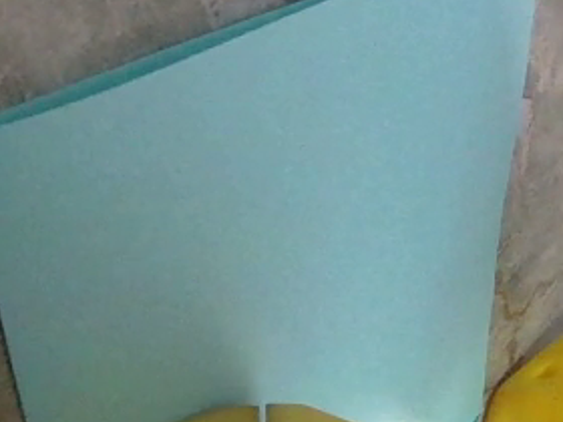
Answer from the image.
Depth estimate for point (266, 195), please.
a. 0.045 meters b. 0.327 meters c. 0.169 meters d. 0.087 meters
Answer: d
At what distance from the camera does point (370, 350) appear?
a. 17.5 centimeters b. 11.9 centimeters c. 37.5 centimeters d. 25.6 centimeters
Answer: b
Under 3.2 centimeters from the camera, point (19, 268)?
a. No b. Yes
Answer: a
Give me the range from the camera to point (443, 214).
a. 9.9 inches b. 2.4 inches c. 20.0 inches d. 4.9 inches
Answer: d
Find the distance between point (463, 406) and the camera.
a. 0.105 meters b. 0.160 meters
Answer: b
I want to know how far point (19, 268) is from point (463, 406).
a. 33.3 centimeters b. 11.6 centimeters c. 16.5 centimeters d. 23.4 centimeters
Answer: b
